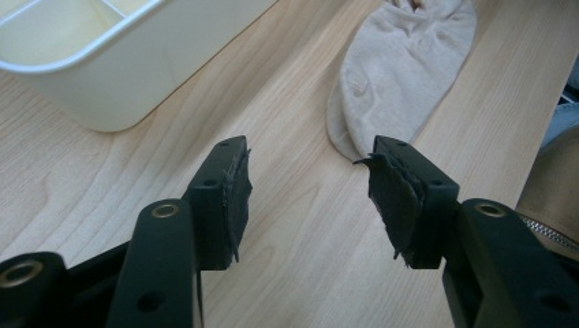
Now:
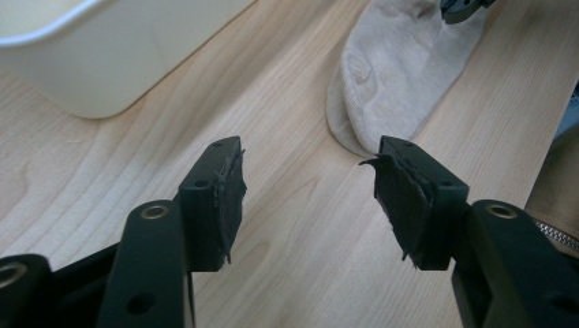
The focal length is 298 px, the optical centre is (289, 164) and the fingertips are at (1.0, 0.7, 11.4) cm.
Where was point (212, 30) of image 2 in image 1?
[218, 47]
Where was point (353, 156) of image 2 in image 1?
[352, 164]
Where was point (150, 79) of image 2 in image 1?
[161, 95]
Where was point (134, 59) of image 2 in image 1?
[147, 77]
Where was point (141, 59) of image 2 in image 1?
[153, 77]
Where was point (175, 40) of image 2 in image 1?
[185, 57]
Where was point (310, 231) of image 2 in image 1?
[313, 235]
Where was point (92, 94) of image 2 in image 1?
[109, 111]
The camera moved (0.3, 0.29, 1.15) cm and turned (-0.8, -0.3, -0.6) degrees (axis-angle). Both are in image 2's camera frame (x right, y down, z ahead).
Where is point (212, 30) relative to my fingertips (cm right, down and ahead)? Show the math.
Same point in image 1: (218, 47)
Lens distortion: small
Corrected for the turn = (218, 47) rotated by (0.8, 0.3, 0.6) degrees = (221, 42)
Parallax in y = 42 − 30 = 12 px
Pixels from centre = 42 − 164 = -122 px
Depth = (focal length × move down − pixels from centre × move ahead) / parallax = (298 × 0.29 − (-122) × 1.15) / 12 = (86.42 − (-140.3)) / 12 = 226.72 / 12 = 18.9 cm
Right of the camera = (x − centre x) × depth / focal length = (212 − 289) × 18.9 / 298 = -4.9 cm
Down from the camera = (y − centre y) × depth / focal length = (30 − 164) × 18.9 / 298 = -8.5 cm
Offset = (right, down, depth) − fingertips = (-4.9, -8.5, 18.9) − (1.0, 0.7, 11.4) = (-5.9, -9.2, 7.5) cm
Between the fingers? no
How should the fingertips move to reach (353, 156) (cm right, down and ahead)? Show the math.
Same point in image 1: (352, 164)
Lens distortion: small
Corrected for the turn = (352, 164) rotated by (0.8, 0.3, 0.6) degrees = (354, 161)
Parallax in y = 161 − 156 = 5 px, too small to triangulate
Estimated depth ≈ 19.2 cm
Right of the camera = (x − centre x) × depth / focal length = (353 − 289) × 19.2 / 298 = 4.1 cm
Down from the camera = (y − centre y) × depth / focal length = (156 − 164) × 19.2 / 298 = -0.5 cm
Offset = (right, down, depth) − fingertips = (4.1, -0.5, 19.2) − (1.0, 0.7, 11.4) = (3.1, -1.2, 7.8) cm
Between the fingers? no
